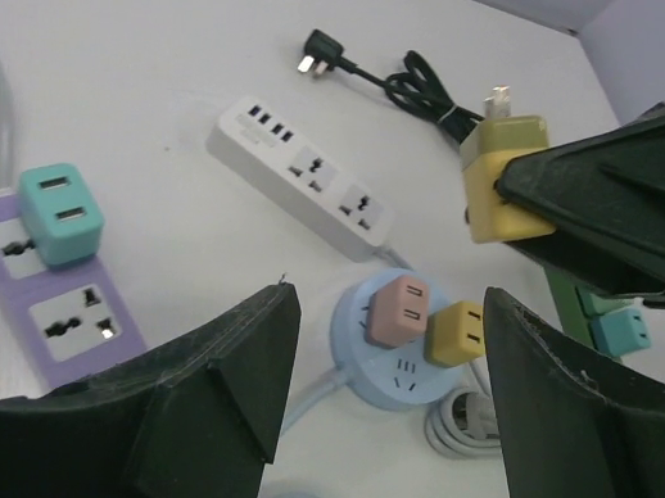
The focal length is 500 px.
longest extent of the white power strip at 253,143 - 159 mm
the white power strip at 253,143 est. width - 55 mm
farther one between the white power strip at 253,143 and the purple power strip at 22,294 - The white power strip
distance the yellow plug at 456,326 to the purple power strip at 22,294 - 261 mm
